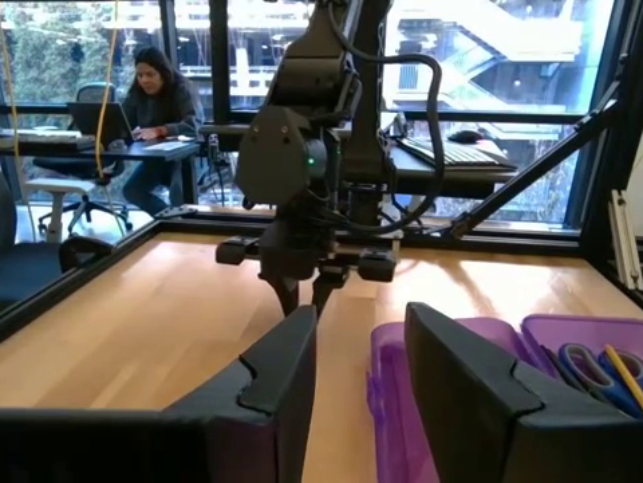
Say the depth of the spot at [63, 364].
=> roughly 40.3 cm
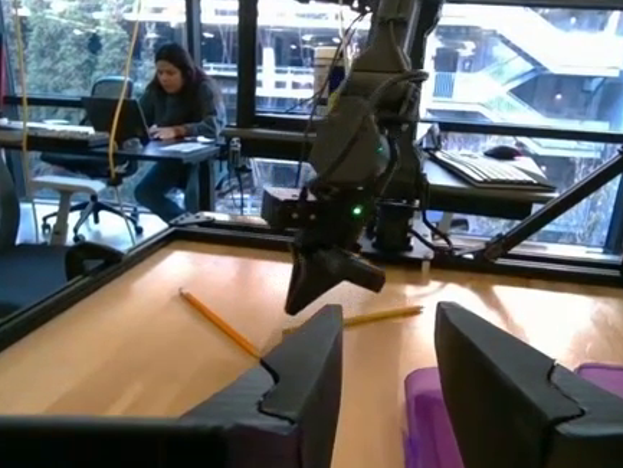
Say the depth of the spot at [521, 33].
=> roughly 296.6 cm
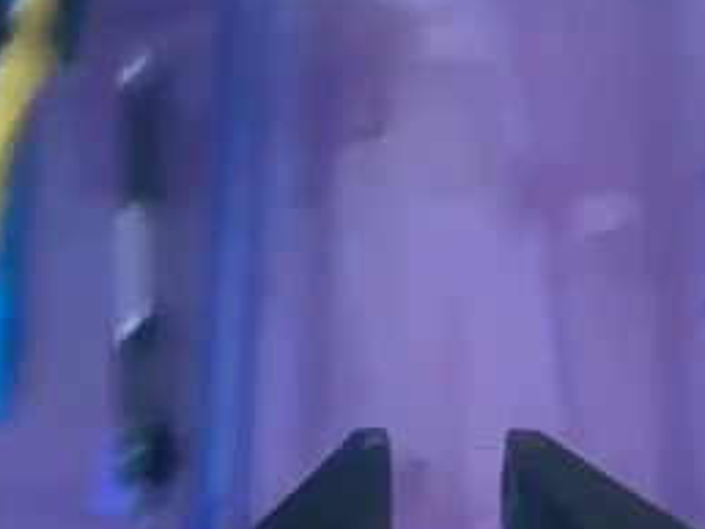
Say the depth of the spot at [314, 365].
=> roughly 25.9 cm
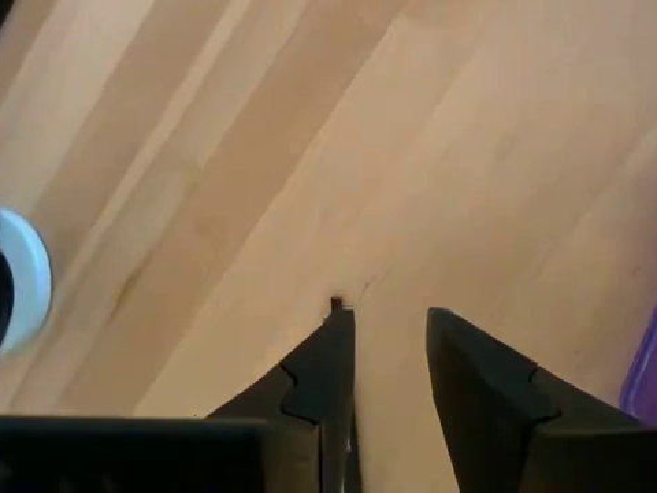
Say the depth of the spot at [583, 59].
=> roughly 22.6 cm
